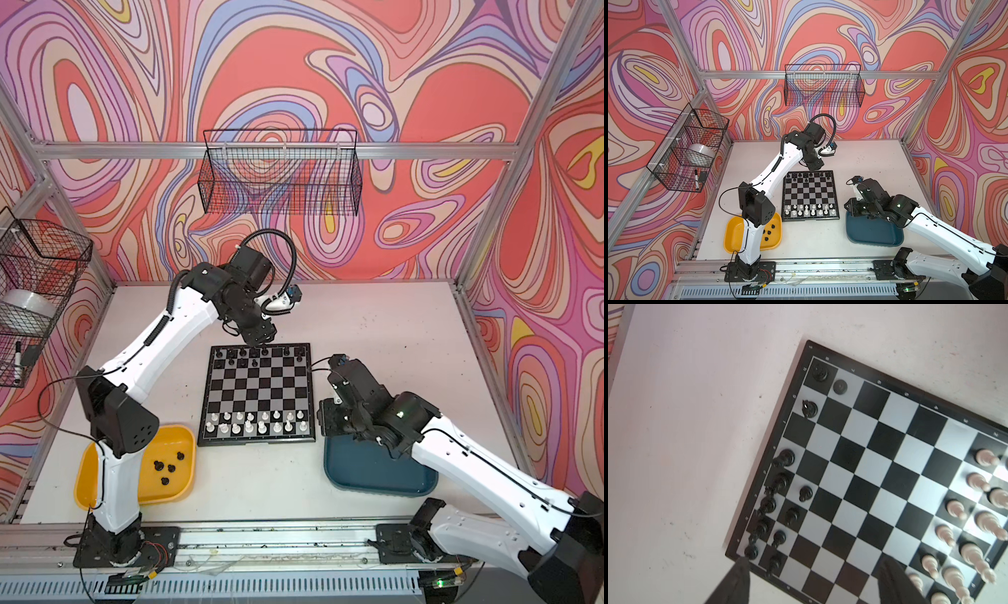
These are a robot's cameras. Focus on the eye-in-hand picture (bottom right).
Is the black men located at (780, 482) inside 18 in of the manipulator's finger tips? yes
